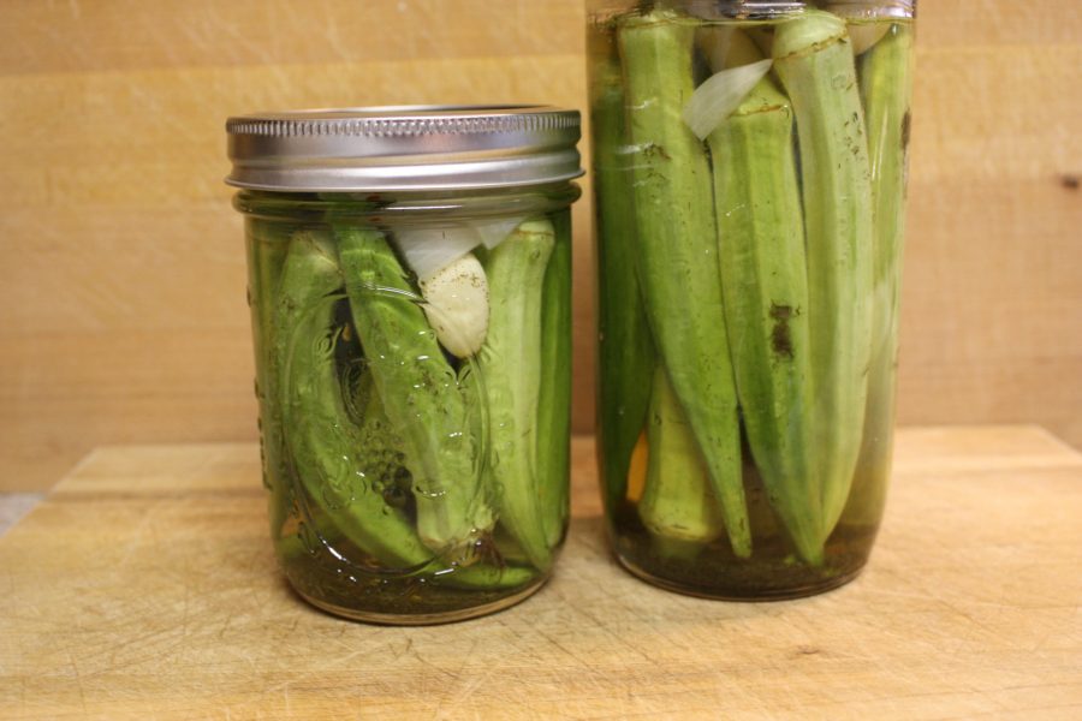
1. How long is the glass jar near (411, 349) please?
1) 5.3 inches
2) 3.0 inches
1) 5.3 inches
2. Counting whichever dimension is longest, which is bigger, the metal jar lid near (404, 149) or the peeled garlic near (458, 304)?
1) the metal jar lid
2) the peeled garlic
1) the metal jar lid
3. How far does the green okra near (681, 250) sit from the glass jar near (411, 349)?
1) 4.9 inches
2) 3.0 inches
2) 3.0 inches
4. So how long's the green okra near (681, 250)?
1) 8.5 inches
2) 3.8 inches
3) 5.7 inches
4) 12.8 inches
3) 5.7 inches
5. What width must the gripper clear to close on the peeled garlic near (458, 304)?
1) 1.3 inches
2) 0.6 inches
2) 0.6 inches
